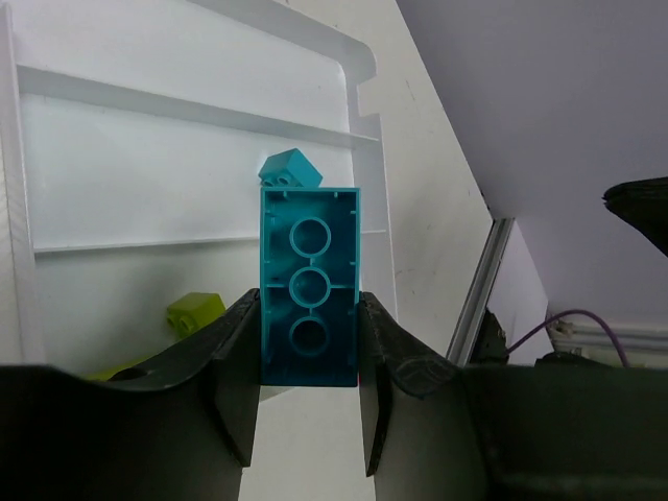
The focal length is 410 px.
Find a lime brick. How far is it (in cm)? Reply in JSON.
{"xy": [195, 314], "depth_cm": 22.7}
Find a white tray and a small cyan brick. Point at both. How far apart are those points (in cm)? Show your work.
White tray: pixel (355, 54), depth: about 35.9 cm
Small cyan brick: pixel (290, 167), depth: about 28.3 cm
Gap across the image: about 12.6 cm
Depth gap = 35.9 - 28.3 = 7.6 cm
Total distance = sqrt(gap across the image^2 + depth gap^2) = sqrt(12.6^2 + 7.6^2) = 14.7 cm
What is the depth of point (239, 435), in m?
0.091
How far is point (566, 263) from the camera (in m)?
0.704
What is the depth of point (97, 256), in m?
0.219
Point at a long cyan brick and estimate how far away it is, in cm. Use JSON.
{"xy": [309, 282], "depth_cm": 13.8}
